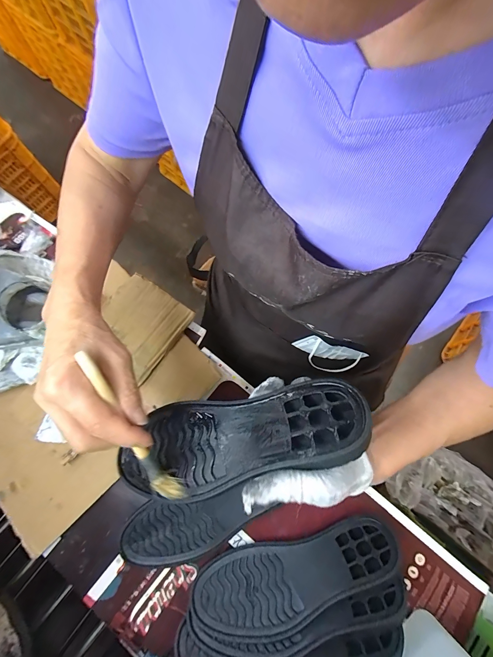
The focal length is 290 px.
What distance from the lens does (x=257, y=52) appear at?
0.164 meters

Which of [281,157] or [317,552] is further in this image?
[317,552]

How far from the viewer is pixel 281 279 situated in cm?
22.7

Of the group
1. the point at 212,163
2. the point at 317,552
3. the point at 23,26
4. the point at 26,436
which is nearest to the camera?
the point at 212,163

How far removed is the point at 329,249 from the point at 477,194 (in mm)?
87

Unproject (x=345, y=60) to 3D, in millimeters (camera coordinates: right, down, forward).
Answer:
(47, -127, 138)

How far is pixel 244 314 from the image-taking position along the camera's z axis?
428 millimetres

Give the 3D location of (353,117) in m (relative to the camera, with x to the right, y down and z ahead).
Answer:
(0.055, -0.108, 0.149)

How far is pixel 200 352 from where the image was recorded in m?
0.419

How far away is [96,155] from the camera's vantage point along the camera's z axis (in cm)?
31.5

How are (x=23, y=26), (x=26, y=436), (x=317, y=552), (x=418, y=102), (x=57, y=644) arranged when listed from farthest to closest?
(x=23, y=26) → (x=57, y=644) → (x=26, y=436) → (x=317, y=552) → (x=418, y=102)

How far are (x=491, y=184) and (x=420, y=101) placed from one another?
5.2 centimetres

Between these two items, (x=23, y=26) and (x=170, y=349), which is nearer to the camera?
(x=170, y=349)

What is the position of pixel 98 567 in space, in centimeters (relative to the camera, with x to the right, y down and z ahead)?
(-18.6, 30.1, 36.7)

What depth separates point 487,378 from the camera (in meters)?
0.248

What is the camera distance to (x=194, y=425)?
27.4cm

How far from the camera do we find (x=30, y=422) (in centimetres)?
39.6

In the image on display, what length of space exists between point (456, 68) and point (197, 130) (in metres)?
0.167

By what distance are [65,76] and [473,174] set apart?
6.516ft

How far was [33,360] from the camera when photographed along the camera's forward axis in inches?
15.63

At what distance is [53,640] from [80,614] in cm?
4.8

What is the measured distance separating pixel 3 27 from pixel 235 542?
2500mm

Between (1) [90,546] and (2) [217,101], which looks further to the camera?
(1) [90,546]
